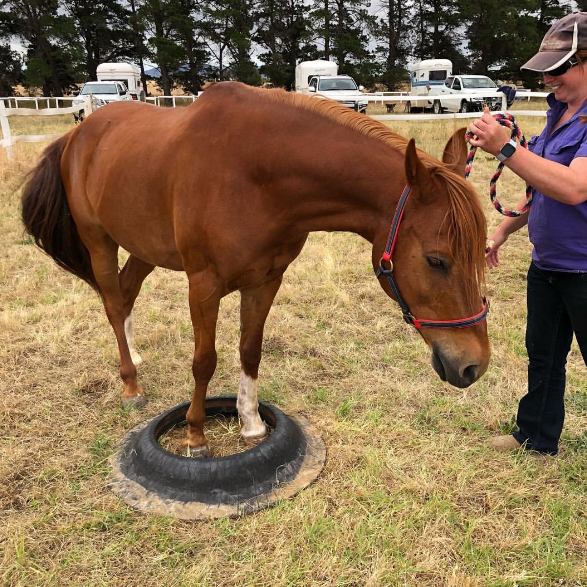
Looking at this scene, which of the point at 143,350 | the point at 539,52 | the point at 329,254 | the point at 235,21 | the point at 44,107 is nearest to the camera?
the point at 539,52

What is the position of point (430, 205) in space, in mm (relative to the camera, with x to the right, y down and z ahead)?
(543, -347, 1844)

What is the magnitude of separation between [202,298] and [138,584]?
49.6 inches

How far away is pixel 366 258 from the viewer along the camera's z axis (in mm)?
5789

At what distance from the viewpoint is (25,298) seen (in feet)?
15.4

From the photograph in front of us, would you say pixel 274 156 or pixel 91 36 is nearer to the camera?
pixel 274 156

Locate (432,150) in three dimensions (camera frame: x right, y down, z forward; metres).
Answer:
(3.14, -3.23, 10.51)

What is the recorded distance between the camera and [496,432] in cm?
288

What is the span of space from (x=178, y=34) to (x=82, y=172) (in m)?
35.3

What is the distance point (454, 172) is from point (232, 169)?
0.99 m

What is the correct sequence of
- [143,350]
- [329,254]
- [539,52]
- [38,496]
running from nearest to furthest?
[539,52], [38,496], [143,350], [329,254]

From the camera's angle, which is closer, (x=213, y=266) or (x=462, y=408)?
(x=213, y=266)

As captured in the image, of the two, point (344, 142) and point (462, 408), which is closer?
point (344, 142)

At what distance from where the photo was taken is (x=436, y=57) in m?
36.4

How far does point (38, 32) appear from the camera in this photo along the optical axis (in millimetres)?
31703

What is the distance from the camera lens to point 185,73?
3481 cm

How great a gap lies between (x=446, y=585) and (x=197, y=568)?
1011mm

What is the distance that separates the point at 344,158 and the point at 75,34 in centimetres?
3731

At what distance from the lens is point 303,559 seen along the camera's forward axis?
197 centimetres

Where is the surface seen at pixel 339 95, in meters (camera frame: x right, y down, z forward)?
(1.79, -7.75, 18.27)

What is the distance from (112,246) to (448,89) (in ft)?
72.8

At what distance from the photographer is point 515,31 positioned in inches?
1246

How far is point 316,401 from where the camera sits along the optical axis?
321cm
